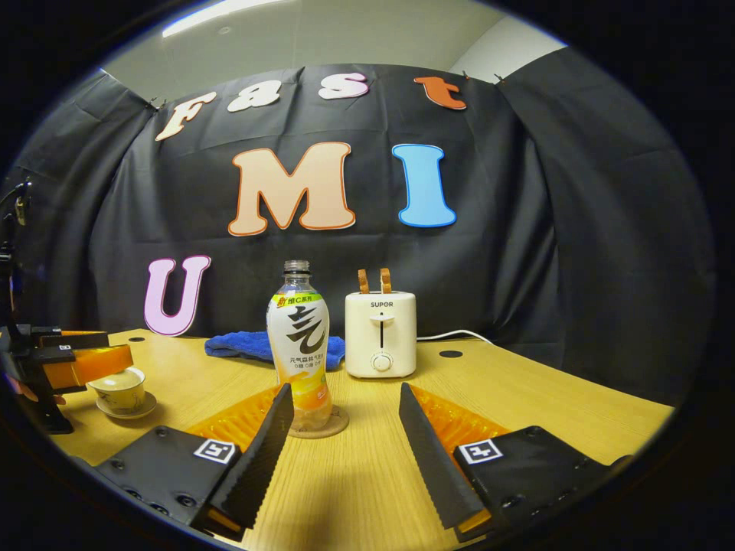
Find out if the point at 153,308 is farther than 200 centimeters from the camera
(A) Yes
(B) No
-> (B) No
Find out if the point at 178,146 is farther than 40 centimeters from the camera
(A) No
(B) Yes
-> (B) Yes
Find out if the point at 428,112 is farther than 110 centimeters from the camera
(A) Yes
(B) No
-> (B) No
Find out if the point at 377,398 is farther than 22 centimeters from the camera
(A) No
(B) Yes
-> (B) Yes
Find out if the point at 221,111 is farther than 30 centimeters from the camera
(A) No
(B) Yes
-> (B) Yes
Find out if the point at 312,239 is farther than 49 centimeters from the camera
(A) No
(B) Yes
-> (B) Yes
